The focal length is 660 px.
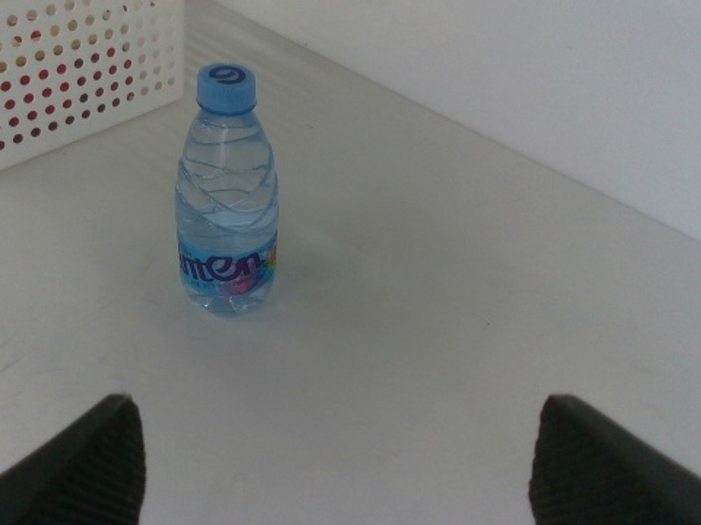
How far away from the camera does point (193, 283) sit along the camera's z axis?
0.419 meters

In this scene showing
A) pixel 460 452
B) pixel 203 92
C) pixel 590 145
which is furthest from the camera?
pixel 590 145

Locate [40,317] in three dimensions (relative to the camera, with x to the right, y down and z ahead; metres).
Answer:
(-0.201, 0.036, 0.419)

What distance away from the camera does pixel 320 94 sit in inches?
26.38

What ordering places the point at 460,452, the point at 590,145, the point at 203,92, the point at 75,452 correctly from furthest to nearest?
the point at 590,145 > the point at 460,452 > the point at 203,92 > the point at 75,452

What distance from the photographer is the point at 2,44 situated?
46.1cm

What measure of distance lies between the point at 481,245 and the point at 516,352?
0.359ft

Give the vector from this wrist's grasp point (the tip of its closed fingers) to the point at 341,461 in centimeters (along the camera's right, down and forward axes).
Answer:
(-0.4, 8.0, 25.3)

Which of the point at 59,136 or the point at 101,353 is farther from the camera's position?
the point at 59,136

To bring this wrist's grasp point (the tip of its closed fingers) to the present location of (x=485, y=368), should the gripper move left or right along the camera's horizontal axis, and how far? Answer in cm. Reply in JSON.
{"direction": "right", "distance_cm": 8.8}

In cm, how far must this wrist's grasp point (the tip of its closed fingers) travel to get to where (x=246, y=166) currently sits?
27.1

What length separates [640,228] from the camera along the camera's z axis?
0.564m

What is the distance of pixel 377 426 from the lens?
39.1 cm

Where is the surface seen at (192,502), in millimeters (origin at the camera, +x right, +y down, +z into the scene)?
(-83, 126, 343)

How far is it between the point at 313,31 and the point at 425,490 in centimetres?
53.9

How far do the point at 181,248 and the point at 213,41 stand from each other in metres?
0.406

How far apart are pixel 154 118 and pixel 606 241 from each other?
40.6cm

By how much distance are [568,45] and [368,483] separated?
39.6 cm

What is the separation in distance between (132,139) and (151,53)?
79mm

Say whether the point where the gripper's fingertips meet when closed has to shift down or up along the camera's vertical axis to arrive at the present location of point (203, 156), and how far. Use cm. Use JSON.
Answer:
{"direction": "up", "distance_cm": 9.0}

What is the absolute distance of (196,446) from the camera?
367 mm

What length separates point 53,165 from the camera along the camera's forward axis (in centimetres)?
53.5

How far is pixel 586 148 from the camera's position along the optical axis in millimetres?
596

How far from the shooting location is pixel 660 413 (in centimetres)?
42.5

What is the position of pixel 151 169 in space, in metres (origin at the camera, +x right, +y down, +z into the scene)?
(-0.167, -0.078, 0.545)

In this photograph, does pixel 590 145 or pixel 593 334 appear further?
pixel 590 145

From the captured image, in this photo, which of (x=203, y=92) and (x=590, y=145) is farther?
(x=590, y=145)
